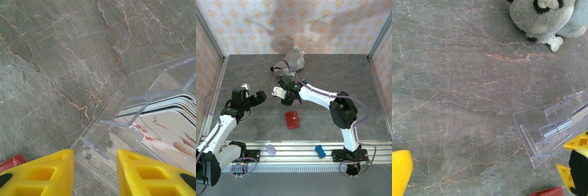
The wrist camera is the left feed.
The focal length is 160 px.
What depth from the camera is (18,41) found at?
144mm

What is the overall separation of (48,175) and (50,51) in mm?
113

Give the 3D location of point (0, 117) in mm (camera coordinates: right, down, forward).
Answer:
(-89, 17, 144)

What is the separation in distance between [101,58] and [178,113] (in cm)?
10.6

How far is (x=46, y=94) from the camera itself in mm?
150

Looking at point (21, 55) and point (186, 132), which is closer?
point (186, 132)

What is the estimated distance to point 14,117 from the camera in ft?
0.478

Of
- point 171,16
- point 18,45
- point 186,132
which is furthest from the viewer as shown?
point 171,16

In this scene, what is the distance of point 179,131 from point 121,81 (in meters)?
0.097

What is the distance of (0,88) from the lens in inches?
5.62

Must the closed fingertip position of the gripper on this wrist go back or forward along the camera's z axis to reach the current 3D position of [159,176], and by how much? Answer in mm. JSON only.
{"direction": "back", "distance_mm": 24}

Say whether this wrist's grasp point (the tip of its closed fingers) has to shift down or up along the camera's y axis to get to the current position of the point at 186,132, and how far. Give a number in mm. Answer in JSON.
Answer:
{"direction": "up", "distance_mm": 20}

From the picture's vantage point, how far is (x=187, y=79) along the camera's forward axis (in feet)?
0.567

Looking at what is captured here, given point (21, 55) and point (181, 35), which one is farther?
point (181, 35)

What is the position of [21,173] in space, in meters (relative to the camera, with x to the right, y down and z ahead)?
(-0.031, 0.030, 0.063)

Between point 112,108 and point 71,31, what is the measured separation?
8.4 centimetres

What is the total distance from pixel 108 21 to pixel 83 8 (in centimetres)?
2.6

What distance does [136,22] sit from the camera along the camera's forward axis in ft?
0.528

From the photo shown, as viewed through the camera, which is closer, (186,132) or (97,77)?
(186,132)

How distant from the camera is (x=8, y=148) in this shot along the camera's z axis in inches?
5.74

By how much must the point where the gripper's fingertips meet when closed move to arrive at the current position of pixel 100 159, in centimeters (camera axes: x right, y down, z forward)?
(0.4, 2.8, 6.7)

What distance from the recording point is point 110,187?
16.4 centimetres

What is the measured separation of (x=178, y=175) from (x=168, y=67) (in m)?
0.129

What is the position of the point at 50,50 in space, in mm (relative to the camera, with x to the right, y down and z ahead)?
(-45, -45, 148)

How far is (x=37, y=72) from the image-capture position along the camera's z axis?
0.484 feet

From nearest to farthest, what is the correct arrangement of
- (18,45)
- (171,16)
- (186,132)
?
(186,132)
(18,45)
(171,16)

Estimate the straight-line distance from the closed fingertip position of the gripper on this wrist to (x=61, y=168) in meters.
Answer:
0.030
